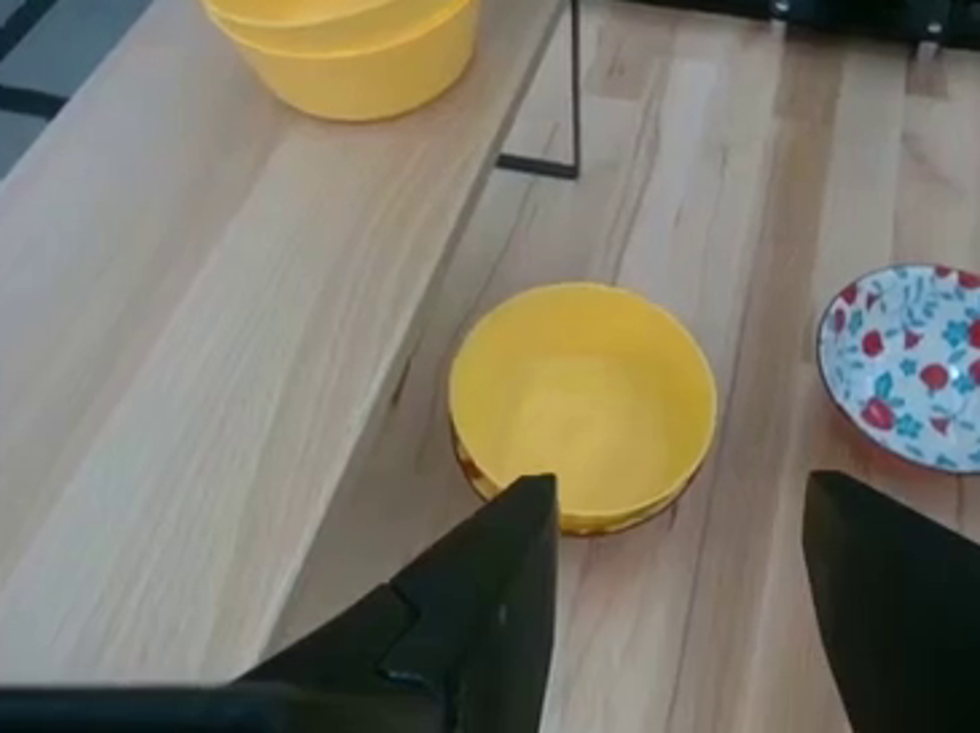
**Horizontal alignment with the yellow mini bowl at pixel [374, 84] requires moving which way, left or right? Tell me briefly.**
For the yellow mini bowl at pixel [374, 84], it's left.

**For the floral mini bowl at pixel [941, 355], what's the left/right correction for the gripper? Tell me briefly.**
Close to 16.7cm to the right.

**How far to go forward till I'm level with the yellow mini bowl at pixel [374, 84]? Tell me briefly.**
27.8cm ahead.

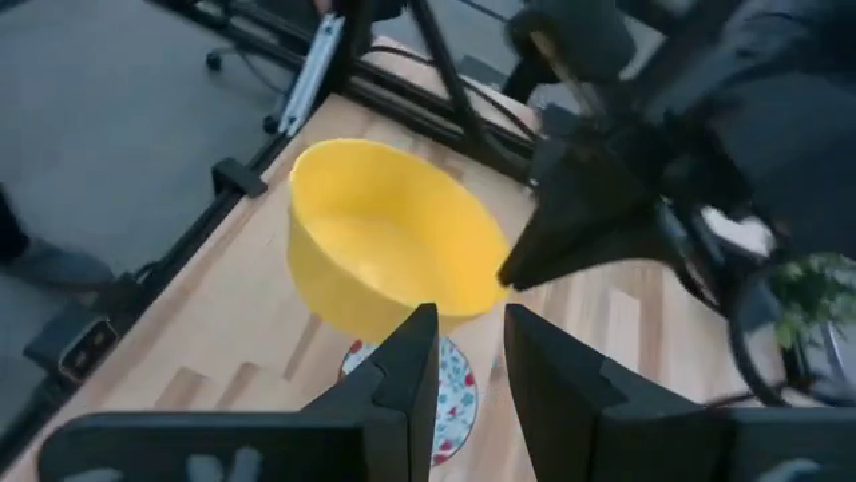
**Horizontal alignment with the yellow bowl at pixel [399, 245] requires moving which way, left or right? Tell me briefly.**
For the yellow bowl, it's left.

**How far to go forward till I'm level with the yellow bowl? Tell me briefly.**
13.5cm ahead.

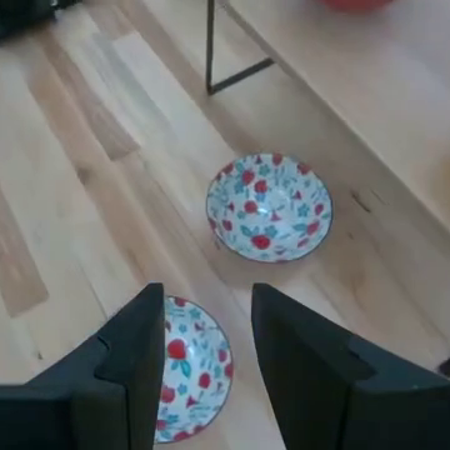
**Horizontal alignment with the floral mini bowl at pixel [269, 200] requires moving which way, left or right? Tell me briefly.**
For the floral mini bowl at pixel [269, 200], it's right.

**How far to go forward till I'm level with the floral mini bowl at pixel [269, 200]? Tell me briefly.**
32.9cm ahead.

